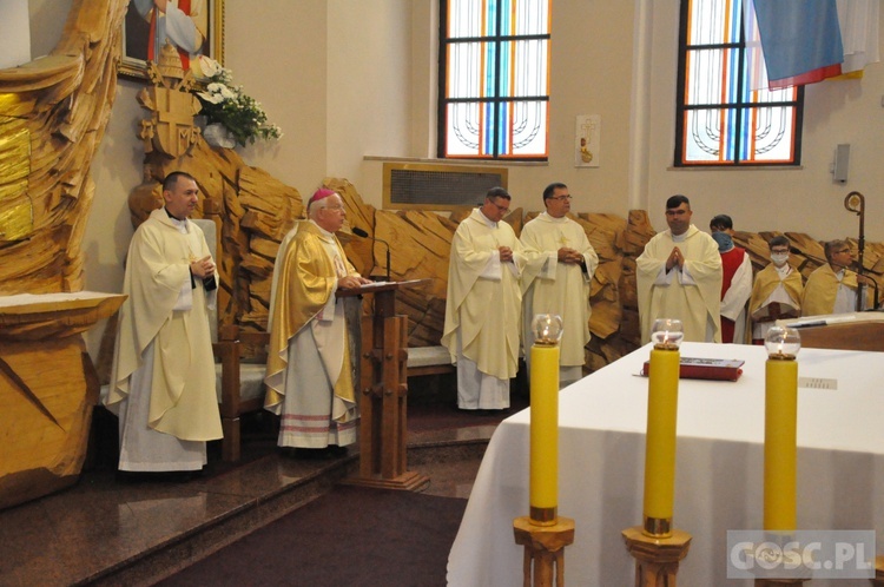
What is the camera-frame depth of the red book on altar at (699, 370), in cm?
249.2
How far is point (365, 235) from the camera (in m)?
6.422
